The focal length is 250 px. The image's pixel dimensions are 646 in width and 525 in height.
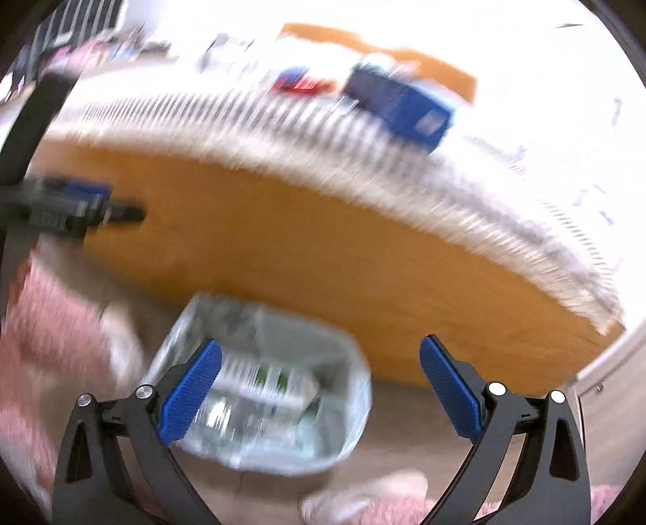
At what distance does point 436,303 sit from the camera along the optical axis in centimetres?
30.1

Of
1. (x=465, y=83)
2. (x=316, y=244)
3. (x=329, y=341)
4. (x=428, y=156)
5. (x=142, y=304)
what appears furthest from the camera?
(x=465, y=83)

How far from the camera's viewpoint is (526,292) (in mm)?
252

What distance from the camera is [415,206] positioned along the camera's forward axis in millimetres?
229

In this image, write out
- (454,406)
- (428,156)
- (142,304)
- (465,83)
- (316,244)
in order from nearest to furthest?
1. (454,406)
2. (428,156)
3. (316,244)
4. (142,304)
5. (465,83)

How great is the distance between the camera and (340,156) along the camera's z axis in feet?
0.726

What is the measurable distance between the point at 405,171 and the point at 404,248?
0.272 feet

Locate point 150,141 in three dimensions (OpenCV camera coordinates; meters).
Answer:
(-0.212, -0.157, 0.225)

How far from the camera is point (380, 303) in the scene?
12.65 inches

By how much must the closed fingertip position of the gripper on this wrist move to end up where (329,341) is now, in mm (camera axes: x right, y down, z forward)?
(10, 73, 231)

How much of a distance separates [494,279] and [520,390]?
468mm

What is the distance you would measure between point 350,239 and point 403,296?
0.347ft

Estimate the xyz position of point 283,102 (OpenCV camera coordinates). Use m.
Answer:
(-0.043, -0.184, 0.232)

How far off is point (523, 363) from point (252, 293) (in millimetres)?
538

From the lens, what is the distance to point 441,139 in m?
0.215

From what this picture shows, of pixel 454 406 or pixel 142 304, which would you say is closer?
pixel 454 406

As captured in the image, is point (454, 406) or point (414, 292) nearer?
point (454, 406)

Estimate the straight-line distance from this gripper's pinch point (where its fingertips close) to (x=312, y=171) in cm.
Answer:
16.2

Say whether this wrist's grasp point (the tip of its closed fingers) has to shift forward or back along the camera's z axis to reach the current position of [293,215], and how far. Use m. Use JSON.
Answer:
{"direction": "forward", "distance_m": 0.132}

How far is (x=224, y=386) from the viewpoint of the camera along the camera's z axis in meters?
0.369

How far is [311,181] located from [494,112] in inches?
98.49

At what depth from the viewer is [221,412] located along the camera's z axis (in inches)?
13.70

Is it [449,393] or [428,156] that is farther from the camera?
[428,156]

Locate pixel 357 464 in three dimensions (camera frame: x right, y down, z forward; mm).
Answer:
(73, 399, 388)

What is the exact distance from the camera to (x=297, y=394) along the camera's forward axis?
0.383 meters

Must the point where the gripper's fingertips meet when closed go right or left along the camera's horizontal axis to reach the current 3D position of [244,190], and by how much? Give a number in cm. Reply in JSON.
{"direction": "left", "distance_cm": 8.5}

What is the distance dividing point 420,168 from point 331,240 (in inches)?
4.82
